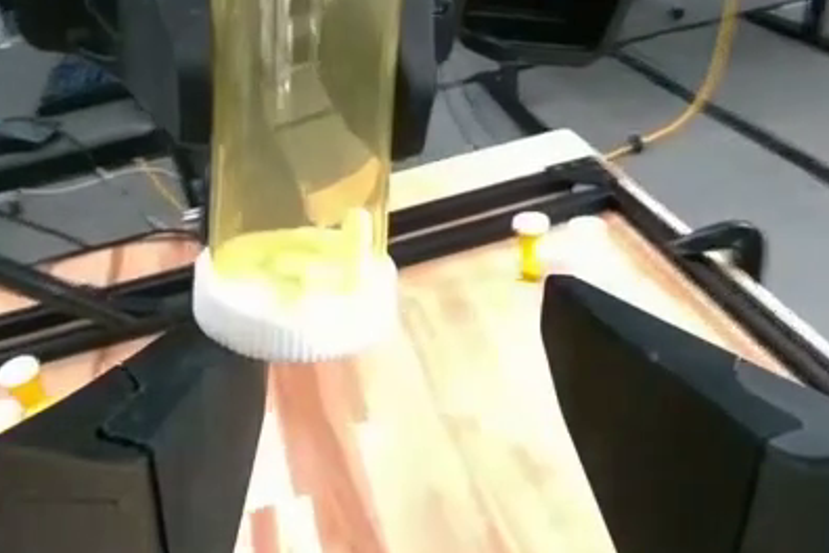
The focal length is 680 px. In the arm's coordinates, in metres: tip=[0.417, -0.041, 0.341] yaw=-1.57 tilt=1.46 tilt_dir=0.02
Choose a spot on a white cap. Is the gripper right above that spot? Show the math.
White cap: at (296, 311)
Where the gripper would land: (418, 301)
Error right in the picture ≈ -0.014 m
Error up in the picture ≈ -0.024 m
Picture right, in the arm's axes = (cos(yaw), sin(yaw)) = (cos(-1.57), sin(-1.57)) = (0.001, -1.000)
Picture up, in the arm's axes = (-sin(yaw), cos(yaw)) = (1.000, 0.001)
Move = error right · picture right + error up · picture up = -0.014 · (0.001, -1.000) + (-0.024) · (1.000, 0.001) = (-0.024, 0.014) m
Target = tip + move = (0.417, -0.041) + (-0.024, 0.014) = (0.393, -0.027) m
Length of the move = √((-0.024)² + 0.014²) = 0.028 m
Lined up (within 0.02 m)? 0.028 ≥ 0.02, so no
